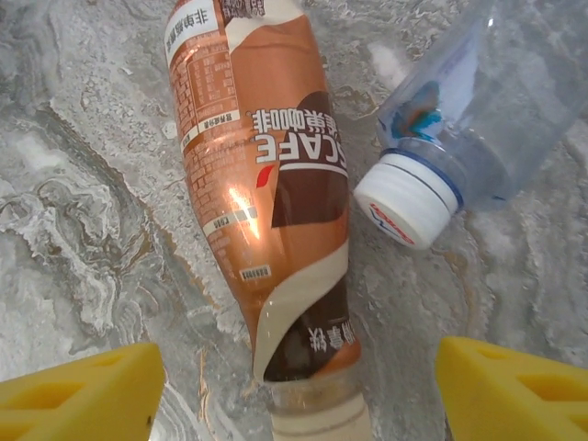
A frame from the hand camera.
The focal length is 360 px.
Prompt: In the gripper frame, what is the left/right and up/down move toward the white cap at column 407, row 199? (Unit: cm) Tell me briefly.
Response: You'd move 3.4cm to the right and 3.0cm up.

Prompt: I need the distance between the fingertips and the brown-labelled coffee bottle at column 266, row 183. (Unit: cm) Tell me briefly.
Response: 5.0cm in a straight line.

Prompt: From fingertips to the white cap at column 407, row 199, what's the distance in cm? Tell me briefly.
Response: About 5.7cm from the white cap at column 407, row 199.

